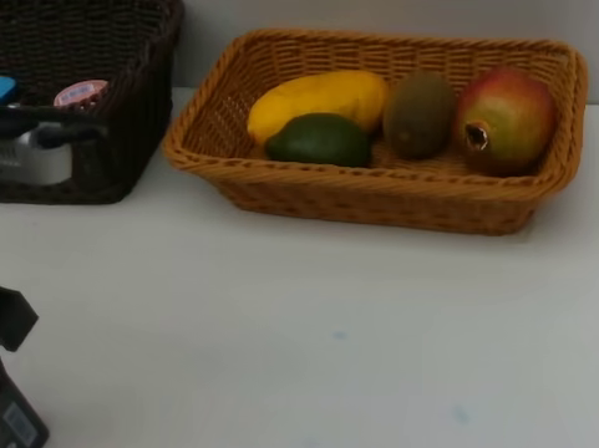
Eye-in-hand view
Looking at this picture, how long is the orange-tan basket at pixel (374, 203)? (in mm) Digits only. 299
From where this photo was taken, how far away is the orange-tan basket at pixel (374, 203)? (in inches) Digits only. 21.5
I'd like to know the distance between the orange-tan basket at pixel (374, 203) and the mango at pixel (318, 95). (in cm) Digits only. 12.3
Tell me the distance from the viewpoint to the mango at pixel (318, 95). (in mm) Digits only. 608
